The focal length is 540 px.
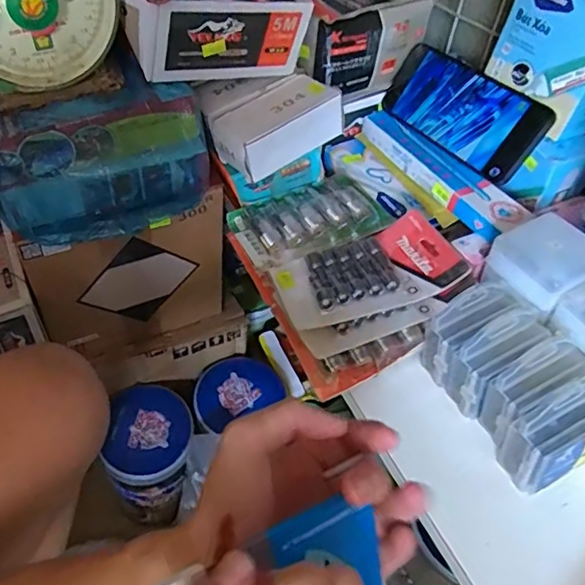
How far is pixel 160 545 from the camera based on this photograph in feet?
0.822

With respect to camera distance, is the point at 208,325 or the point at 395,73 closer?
the point at 395,73

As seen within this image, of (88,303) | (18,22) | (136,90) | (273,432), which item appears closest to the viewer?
(273,432)

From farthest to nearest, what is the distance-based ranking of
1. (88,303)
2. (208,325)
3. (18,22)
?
(208,325) > (88,303) > (18,22)

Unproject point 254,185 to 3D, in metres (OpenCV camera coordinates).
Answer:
(-0.039, -0.107, 0.528)

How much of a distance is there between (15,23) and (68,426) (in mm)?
328

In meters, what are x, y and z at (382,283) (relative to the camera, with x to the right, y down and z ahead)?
(0.069, -0.010, 0.450)

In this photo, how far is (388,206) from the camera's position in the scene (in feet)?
1.799

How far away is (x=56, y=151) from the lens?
16.71 inches

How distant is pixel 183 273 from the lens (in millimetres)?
597

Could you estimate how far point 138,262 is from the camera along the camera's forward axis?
550 mm

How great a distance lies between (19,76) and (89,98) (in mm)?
62

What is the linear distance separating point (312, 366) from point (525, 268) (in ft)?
0.596

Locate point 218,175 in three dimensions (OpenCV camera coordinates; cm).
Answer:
(-7.5, -11.9, 52.7)

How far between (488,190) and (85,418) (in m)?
0.394

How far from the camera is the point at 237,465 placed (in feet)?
0.898

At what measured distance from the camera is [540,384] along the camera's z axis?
0.420 meters

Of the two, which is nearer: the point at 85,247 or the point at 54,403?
the point at 54,403

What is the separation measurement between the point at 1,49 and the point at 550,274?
475mm

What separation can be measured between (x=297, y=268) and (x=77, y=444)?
0.791 feet

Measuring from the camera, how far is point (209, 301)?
2.158 feet

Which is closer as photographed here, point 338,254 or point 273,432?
point 273,432

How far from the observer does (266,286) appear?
0.514m
